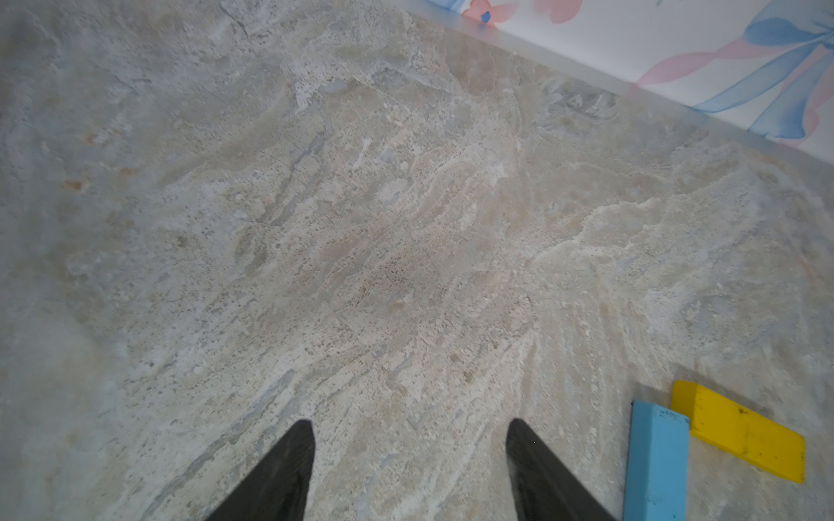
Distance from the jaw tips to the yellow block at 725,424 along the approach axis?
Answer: 6.6 cm
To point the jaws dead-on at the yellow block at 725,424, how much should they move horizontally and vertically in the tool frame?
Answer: Right by 20.9 cm / down by 8.7 cm
